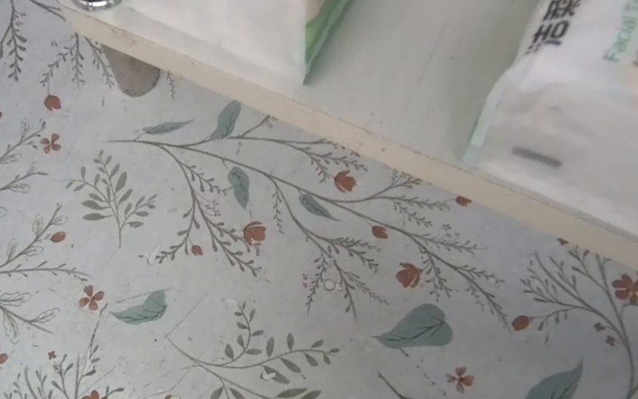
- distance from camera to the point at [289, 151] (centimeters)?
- 30.0 cm
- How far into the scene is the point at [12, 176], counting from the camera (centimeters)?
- 28.6 cm
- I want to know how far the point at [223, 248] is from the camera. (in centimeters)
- 27.3 cm
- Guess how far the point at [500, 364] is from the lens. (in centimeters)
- 25.5 cm
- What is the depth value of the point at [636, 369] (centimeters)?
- 25.8 cm
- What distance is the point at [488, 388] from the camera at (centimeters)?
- 25.0 cm
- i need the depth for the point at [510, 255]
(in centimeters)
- 27.9 cm
